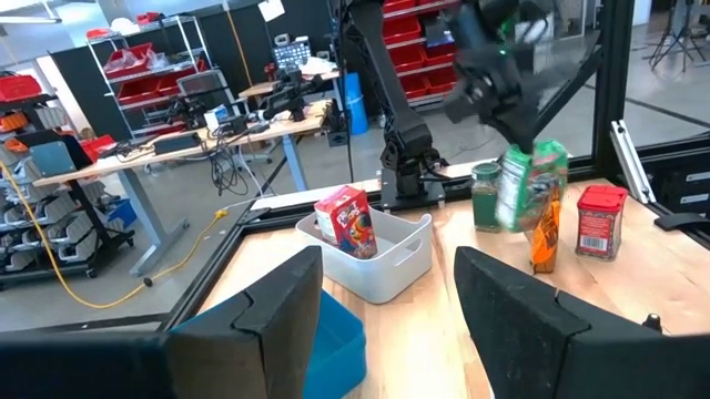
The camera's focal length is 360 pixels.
the red cereal box @ column 341, row 208 fingertip range (centimeters) = 41.7
